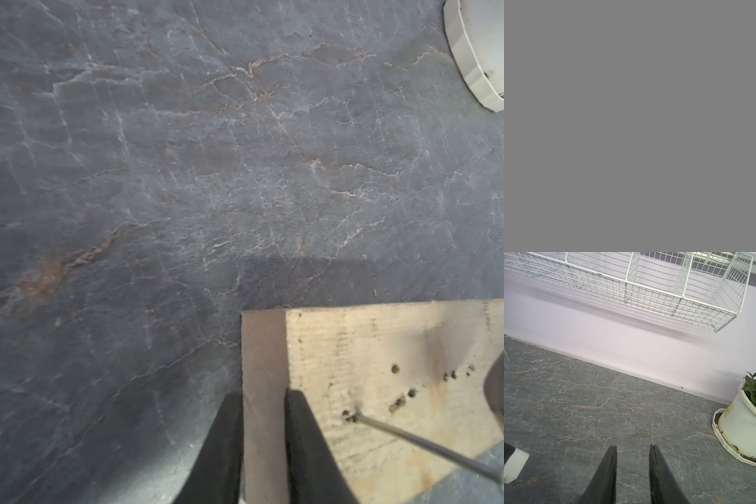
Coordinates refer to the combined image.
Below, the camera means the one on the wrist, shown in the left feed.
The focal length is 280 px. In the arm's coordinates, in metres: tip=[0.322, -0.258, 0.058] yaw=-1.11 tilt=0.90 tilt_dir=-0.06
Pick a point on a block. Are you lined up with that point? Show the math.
Block: at (398, 345)
Where the gripper would land if lowered straight down: (212, 390)
Gap right in the image ≈ 0.070 m
Gap up in the image ≈ 0.018 m
Image right, in the arm's axes = (cos(yaw), sin(yaw)) = (cos(-1.11), sin(-1.11)) = (0.445, -0.896)
Image up, in the arm's axes = (-sin(yaw), cos(yaw)) = (0.896, 0.445)
Move = gap right * image right + gap up * image up = 0.070 * (0.445, -0.896) + 0.018 * (0.896, 0.445) = (0.047, -0.055) m
Goal = tip + move = (0.322, -0.258) + (0.047, -0.055) = (0.369, -0.313) m
Distance to move = sqrt(0.047^2 + (-0.055)^2) = 0.072 m
Lined up (within 0.02 m)? 0.072 >= 0.02, so no
